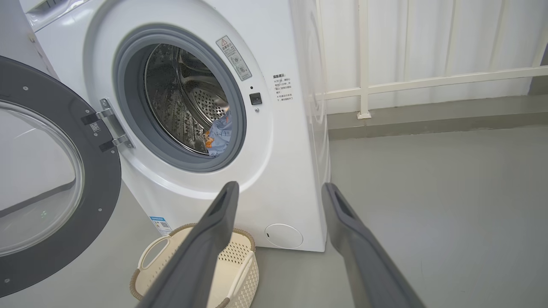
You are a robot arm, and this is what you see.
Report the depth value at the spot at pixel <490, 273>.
Its depth is about 43.4 cm.

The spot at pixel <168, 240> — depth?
Estimated at 58.8 cm.

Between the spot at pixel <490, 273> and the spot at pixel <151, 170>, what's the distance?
About 86.6 cm, straight-line.

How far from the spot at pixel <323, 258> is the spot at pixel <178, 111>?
Approximately 63.3 cm.

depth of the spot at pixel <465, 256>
Its depth is about 48.1 cm.

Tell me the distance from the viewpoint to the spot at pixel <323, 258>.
Maybe 56.7 cm.

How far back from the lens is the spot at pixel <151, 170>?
Depth: 59.4 cm.

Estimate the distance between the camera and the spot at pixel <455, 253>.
Roughly 49.6 cm.

